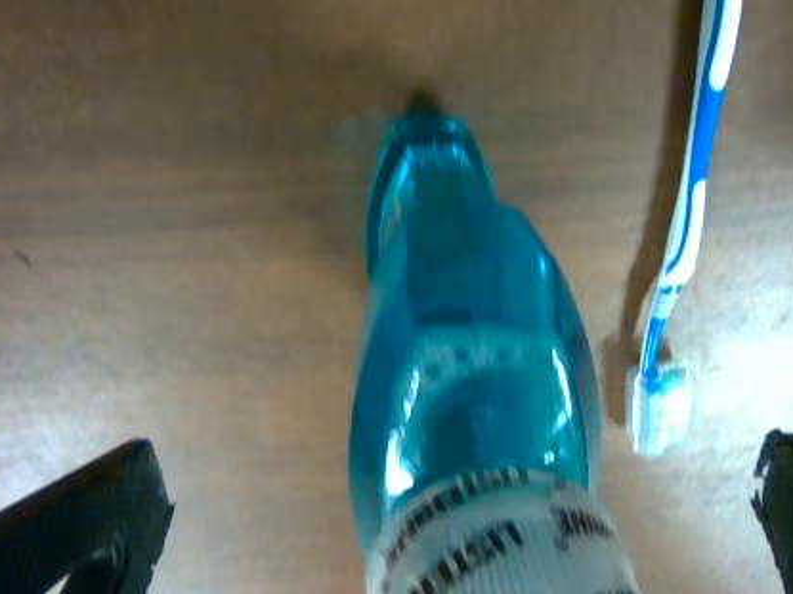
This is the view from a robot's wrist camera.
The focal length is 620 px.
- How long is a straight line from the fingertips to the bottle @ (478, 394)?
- Around 22 mm, I'd say.
